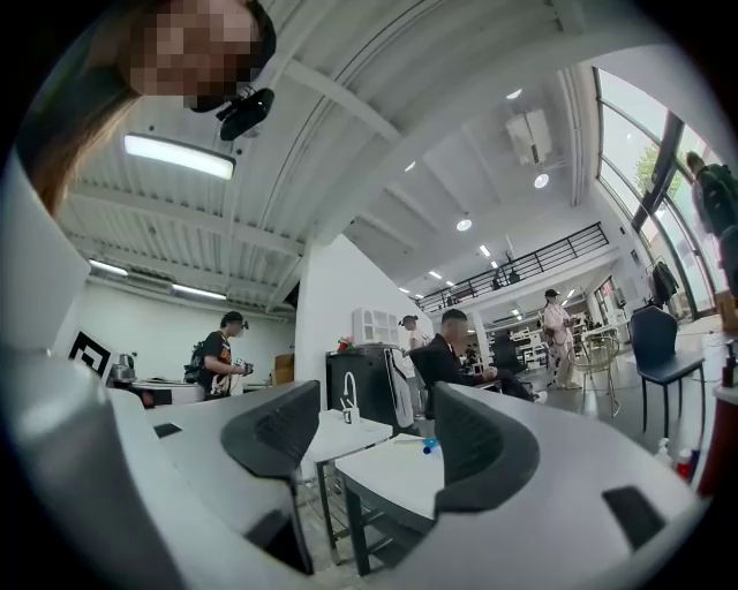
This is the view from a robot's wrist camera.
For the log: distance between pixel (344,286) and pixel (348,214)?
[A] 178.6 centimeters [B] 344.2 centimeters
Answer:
A
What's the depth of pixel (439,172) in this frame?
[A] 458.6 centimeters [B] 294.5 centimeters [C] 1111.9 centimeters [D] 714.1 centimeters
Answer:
A
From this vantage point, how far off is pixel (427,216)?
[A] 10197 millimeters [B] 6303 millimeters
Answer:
B
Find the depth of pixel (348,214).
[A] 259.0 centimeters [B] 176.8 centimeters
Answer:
B
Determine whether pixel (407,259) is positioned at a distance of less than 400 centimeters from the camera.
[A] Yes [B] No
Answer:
B
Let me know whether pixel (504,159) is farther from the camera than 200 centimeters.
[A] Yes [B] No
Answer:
A
